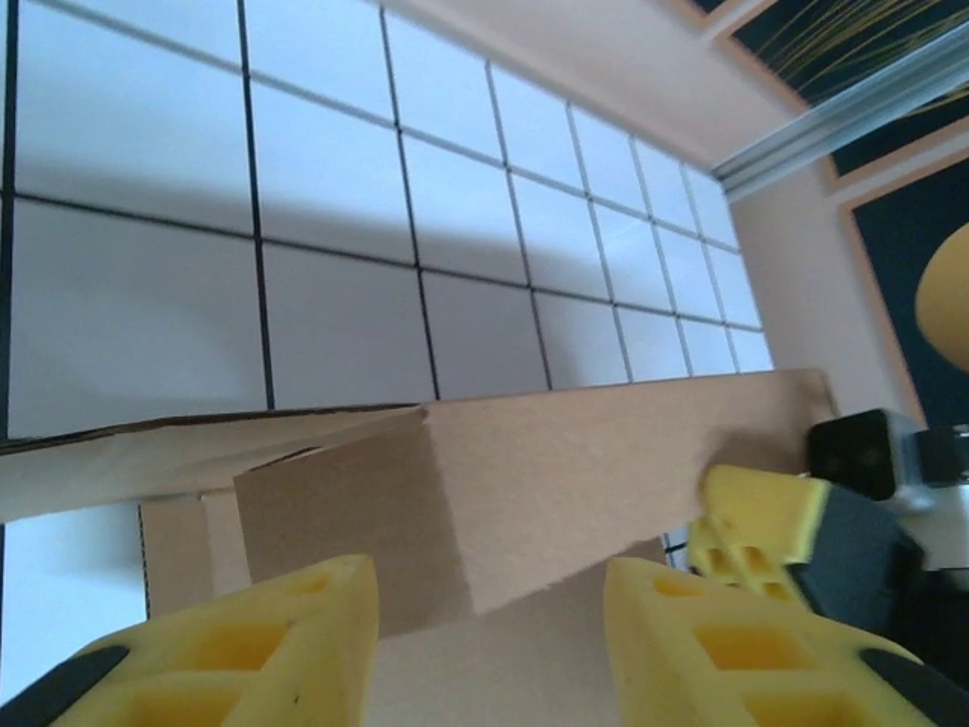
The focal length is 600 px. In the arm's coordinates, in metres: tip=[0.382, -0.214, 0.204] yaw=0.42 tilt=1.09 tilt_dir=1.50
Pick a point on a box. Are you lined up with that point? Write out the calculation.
Box: pixel (489, 508)
Spot straight below the gripper: (150, 617)
Gap right in the picture ≈ 0.028 m
Gap up in the picture ≈ 0.021 m
Picture right, in the arm's axes = (cos(yaw), sin(yaw)) = (cos(0.42), sin(0.42)) = (0.913, 0.408)
Picture up, in the arm's axes = (-sin(yaw), cos(yaw)) = (-0.408, 0.913)
Move = gap right × picture right + gap up × picture up = 0.028 × (0.913, 0.408) + 0.021 × (-0.408, 0.913) = (0.017, 0.031) m
Goal = tip + move = (0.382, -0.214) + (0.017, 0.031) = (0.399, -0.183) m
Length of the move = √(0.017² + 0.031²) = 0.035 m
Lined up (within 0.02 m)? 0.035 ≥ 0.02, so no
